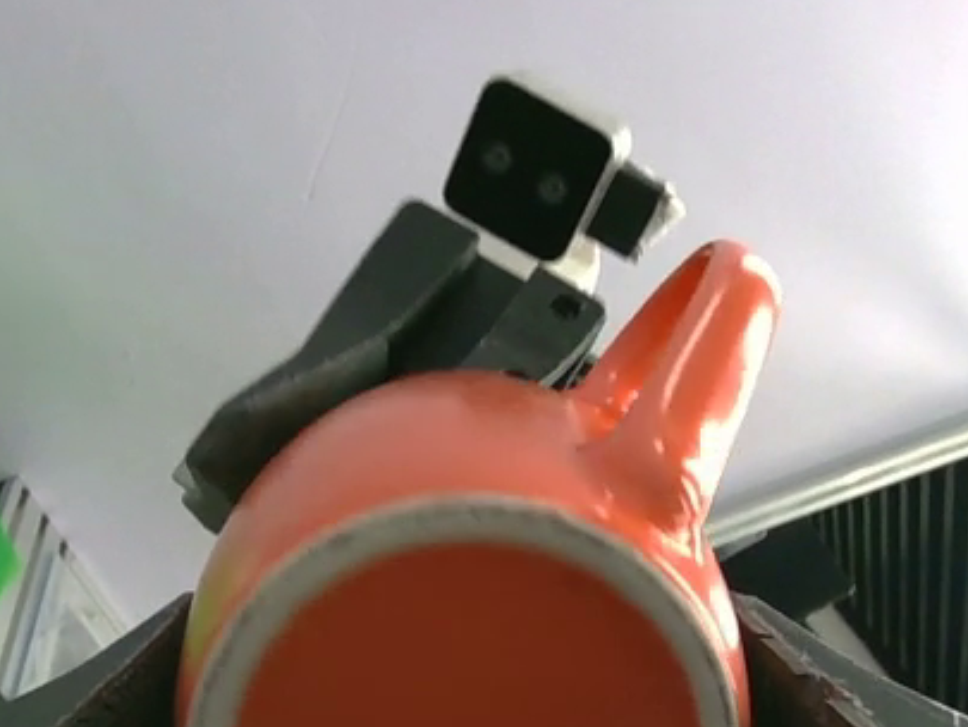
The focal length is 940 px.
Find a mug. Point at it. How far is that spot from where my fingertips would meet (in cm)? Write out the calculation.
Where the fingertips would meet: at (471, 606), depth ≈ 14.9 cm
Mug: at (467, 711), depth ≈ 10.2 cm
Forward = object depth − fingertip depth = 10.2 − 14.9 = -4.7 cm
Right of the fingertips ≈ 0.1 cm
Down from the fingertips ≈ 0.6 cm
Distance = √(forward² + right² + down²) = √((-4.7)² + 0.1² + 0.6²) = 4.7 cm
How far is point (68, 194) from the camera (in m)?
0.644
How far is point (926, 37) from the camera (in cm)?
72.9
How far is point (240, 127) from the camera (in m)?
0.647
